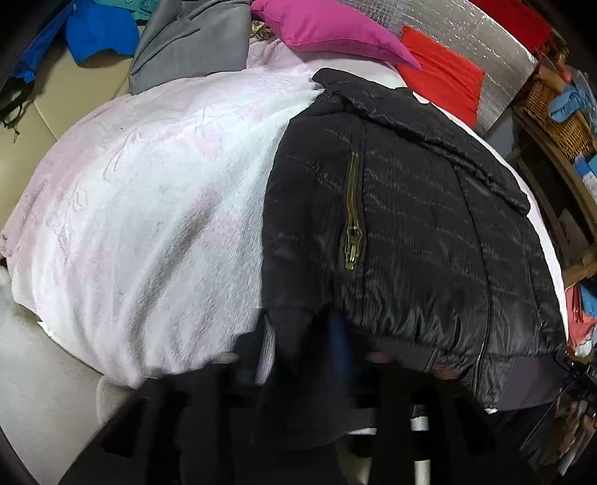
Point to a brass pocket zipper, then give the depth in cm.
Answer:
(353, 220), 16.7 cm

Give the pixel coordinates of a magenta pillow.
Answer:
(328, 26)

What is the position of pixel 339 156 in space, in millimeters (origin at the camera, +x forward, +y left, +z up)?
(202, -40, 95)

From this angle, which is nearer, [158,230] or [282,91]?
[158,230]

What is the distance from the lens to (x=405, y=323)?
13.7cm

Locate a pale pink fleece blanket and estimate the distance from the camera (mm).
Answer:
[149, 194], 179 mm

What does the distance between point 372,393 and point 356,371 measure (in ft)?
0.036

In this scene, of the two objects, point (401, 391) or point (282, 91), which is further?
point (282, 91)

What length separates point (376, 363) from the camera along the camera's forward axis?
7.4 centimetres

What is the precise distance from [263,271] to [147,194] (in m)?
0.144

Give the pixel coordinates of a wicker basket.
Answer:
[568,135]

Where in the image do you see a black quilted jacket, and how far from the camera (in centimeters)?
(410,223), 18.4 centimeters

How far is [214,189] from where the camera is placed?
18.9 cm

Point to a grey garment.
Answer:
[190,40]

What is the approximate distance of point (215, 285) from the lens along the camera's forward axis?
160 millimetres

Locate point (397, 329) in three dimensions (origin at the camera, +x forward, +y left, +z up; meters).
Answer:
(0.135, -0.065, -0.048)

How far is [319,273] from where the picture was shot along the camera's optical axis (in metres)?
0.139

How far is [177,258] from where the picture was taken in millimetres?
163

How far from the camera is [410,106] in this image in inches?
11.73

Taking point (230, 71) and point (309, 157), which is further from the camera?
point (230, 71)

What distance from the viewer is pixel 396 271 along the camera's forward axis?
15.1 centimetres

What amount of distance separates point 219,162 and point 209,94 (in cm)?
19.2

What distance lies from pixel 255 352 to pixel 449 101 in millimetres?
1018
